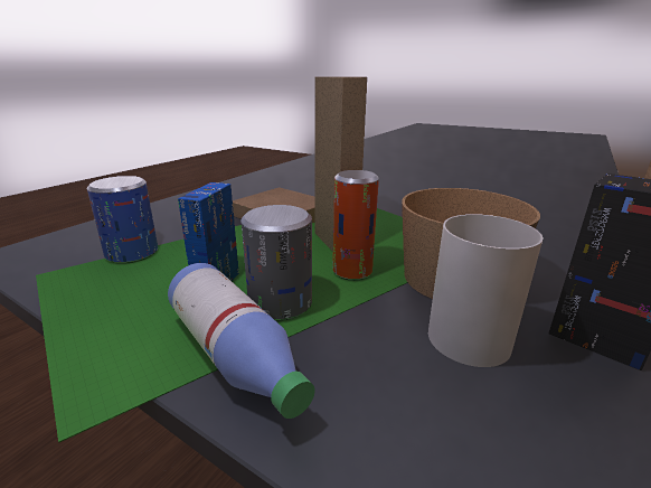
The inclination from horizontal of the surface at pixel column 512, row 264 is 90°.
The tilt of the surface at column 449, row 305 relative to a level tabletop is 90°.
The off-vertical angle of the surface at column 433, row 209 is 7°.
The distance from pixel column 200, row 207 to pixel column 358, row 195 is 0.177 metres.
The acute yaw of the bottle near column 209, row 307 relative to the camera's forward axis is 39°.
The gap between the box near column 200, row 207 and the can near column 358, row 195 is 0.125 metres.
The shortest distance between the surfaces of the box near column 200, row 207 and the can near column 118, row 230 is 0.119 metres.
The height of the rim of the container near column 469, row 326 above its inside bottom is 0.117 metres.
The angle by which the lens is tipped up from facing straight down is 66°.
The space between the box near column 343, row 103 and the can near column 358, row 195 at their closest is 0.021 metres.
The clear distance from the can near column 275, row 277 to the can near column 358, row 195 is 0.055 metres.
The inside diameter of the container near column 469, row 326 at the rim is 0.077 metres.
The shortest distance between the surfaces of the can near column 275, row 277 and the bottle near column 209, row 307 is 0.014 metres.
